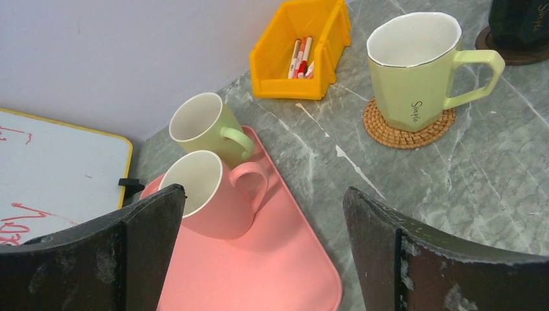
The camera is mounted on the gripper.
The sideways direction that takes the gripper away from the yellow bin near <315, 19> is left.
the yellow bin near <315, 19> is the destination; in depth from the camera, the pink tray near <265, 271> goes farther
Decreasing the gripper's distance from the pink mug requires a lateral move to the left.
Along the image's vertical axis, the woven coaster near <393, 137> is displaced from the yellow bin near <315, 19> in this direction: down.
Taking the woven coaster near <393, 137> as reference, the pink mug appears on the left side in the photo.
